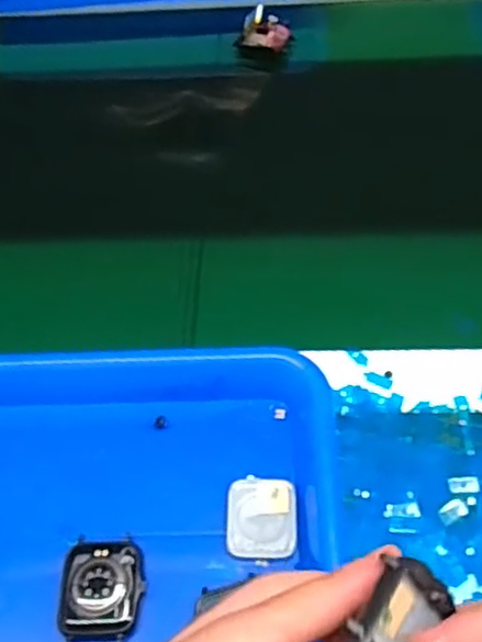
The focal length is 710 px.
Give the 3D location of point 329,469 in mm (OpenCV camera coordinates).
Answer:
(43, 71, 339)

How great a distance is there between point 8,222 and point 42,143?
0.378ft

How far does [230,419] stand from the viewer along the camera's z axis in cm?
39.7

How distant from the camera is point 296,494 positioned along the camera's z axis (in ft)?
1.154

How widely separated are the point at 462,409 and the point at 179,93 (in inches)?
25.09

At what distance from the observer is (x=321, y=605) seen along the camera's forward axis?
8.02 inches

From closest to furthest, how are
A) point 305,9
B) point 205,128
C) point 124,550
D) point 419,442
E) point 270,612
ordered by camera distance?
point 270,612 → point 124,550 → point 419,442 → point 305,9 → point 205,128

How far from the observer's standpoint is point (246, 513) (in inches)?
13.70

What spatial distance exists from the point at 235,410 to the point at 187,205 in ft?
2.397

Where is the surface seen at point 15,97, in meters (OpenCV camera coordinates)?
(-0.275, -0.273, 0.861)

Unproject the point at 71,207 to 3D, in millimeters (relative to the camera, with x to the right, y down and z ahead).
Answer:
(-238, -159, 993)

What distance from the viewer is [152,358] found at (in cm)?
38.9

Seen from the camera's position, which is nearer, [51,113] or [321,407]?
[321,407]

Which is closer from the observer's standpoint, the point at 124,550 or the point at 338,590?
the point at 338,590

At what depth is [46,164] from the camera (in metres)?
0.934

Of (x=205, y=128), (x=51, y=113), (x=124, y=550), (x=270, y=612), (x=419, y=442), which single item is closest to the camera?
(x=270, y=612)

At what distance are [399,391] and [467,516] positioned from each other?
2.99 inches

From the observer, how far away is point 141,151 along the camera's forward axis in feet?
3.325

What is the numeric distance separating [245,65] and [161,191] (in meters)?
0.463

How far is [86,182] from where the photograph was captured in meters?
0.989

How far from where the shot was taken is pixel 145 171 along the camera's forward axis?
103.3cm

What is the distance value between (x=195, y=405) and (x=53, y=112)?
0.625 meters
